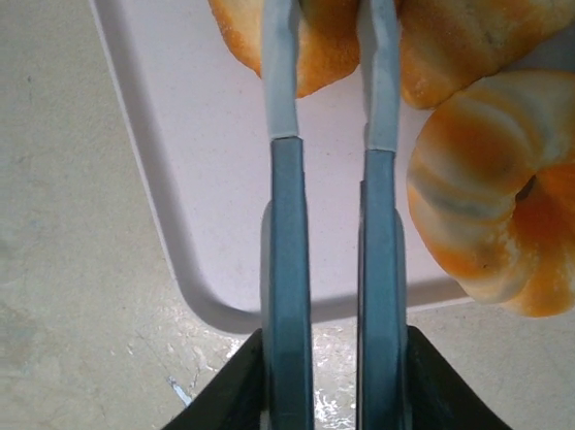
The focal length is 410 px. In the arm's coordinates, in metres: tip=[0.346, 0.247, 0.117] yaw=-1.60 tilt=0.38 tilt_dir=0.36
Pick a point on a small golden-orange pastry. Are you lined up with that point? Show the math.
Small golden-orange pastry: pixel (535, 165)
Going straight down, the gripper lands at: (336, 347)
Gap right in the picture ≈ 0.056 m
Gap up in the picture ≈ 0.042 m
Picture right, in the arm's axes = (cos(yaw), sin(yaw)) = (cos(-1.60), sin(-1.60)) = (-0.029, -1.000)
Picture up, in the arm's axes = (-sin(yaw), cos(yaw)) = (1.000, -0.029)
Move = gap right × picture right + gap up × picture up = 0.056 × (-0.029, -1.000) + 0.042 × (1.000, -0.029) = (0.040, -0.057) m
New position = tip + move = (0.346, 0.247) + (0.040, -0.057) = (0.386, 0.190) m
Length of the move = √(0.040² + (-0.057)²) = 0.070 m
Lined up (within 0.02 m)? 0.070 ≥ 0.02, so no
